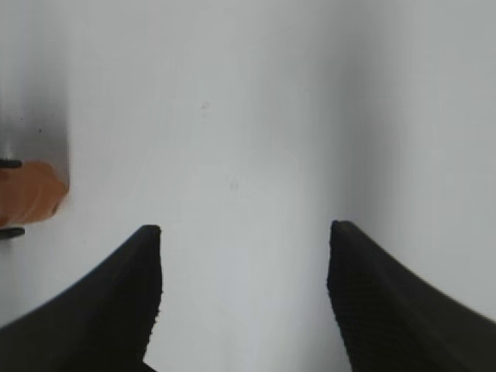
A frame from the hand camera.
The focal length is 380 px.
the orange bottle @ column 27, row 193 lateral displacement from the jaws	left 192 millimetres
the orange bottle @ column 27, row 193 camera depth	344 millimetres
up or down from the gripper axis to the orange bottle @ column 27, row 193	down
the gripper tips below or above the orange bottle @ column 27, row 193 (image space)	below
